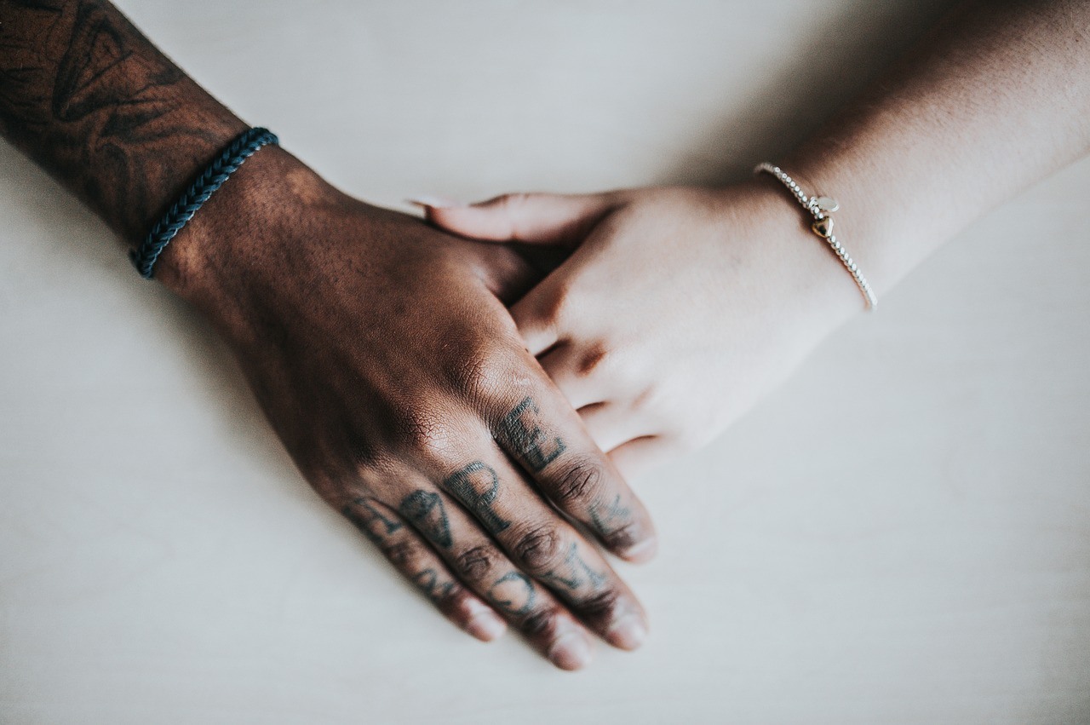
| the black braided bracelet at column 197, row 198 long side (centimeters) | 6.7 |
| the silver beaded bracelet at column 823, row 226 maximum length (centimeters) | 6.8 |
